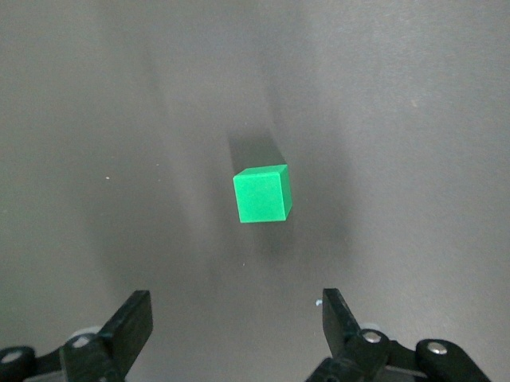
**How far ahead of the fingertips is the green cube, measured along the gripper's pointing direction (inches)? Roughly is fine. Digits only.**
2

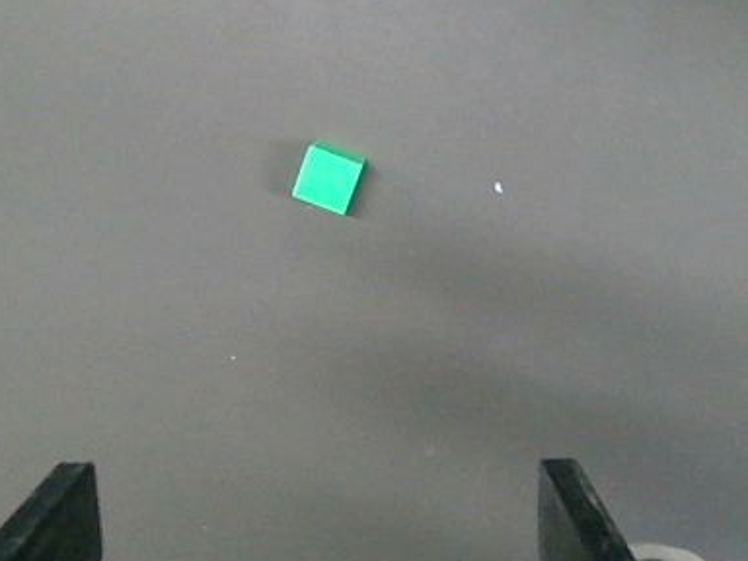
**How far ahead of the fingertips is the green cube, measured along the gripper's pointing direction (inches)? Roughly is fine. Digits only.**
14

